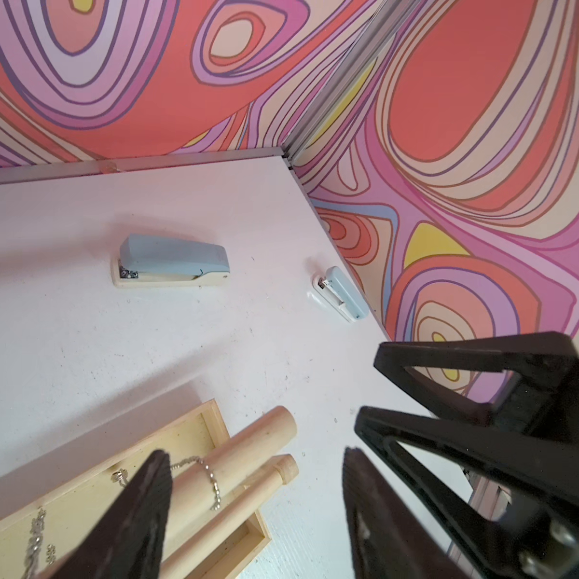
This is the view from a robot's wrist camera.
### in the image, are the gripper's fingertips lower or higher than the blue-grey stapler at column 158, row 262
lower

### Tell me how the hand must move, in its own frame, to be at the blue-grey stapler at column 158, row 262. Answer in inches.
left: 4.4 inches, down: 2.4 inches and forward: 11.4 inches

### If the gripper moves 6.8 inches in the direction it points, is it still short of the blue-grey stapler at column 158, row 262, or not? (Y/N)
Y

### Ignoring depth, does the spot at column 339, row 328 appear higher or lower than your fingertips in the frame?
higher

